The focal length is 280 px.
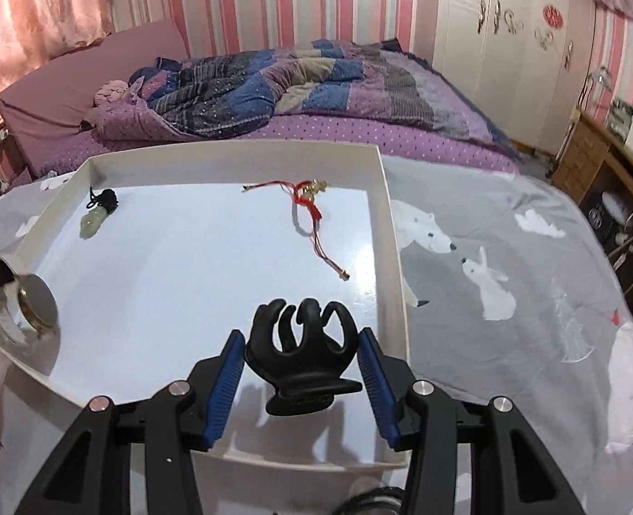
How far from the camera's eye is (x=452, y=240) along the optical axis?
0.21 metres

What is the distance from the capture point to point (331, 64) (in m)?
1.07

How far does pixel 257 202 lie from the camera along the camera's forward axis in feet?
0.76

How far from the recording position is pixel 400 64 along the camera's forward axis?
4.722ft

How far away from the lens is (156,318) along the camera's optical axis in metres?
0.16

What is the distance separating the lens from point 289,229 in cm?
21.1

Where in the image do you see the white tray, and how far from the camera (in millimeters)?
(395, 253), 160 millimeters

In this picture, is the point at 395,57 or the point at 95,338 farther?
the point at 395,57

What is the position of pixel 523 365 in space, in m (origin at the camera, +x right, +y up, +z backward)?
(0.140, -0.071, -0.142)

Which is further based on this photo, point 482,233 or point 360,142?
point 360,142

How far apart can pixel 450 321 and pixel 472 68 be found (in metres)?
2.31

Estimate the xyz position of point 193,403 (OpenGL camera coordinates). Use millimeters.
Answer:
(-35, -42, -68)

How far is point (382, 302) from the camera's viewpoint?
0.17 meters

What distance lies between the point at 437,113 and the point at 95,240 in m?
1.07

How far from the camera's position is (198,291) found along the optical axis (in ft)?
0.58

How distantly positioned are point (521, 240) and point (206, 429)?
273 millimetres

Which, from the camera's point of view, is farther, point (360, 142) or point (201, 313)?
point (360, 142)

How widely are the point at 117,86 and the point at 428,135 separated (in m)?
1.80
